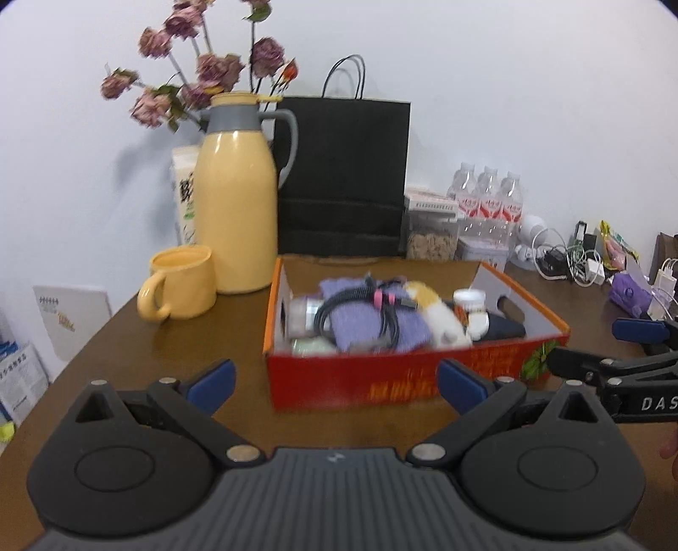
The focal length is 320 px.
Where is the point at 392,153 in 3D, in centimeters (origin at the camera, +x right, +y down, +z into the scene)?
(10.1, -23.5, 53.8)

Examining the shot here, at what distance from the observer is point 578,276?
63.5 centimetres

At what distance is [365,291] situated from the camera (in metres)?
0.346

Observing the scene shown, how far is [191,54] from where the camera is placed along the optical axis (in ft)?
1.753

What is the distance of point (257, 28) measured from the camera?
1.691 ft

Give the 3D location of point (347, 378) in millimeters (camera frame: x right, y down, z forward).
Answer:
(9, 80, 257)

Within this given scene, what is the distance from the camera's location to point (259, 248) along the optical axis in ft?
1.565

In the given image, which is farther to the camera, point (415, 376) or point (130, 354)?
point (130, 354)

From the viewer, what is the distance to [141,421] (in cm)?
8.0

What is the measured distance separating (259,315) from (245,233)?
12.5 centimetres

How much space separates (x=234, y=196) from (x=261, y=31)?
0.439m

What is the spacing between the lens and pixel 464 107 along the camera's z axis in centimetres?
59.4

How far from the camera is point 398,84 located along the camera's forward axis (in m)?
0.580

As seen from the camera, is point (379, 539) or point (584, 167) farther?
point (584, 167)

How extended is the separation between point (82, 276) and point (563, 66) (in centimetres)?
151.2

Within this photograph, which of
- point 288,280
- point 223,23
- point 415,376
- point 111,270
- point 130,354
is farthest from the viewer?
point 111,270

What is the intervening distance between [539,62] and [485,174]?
1.203 ft
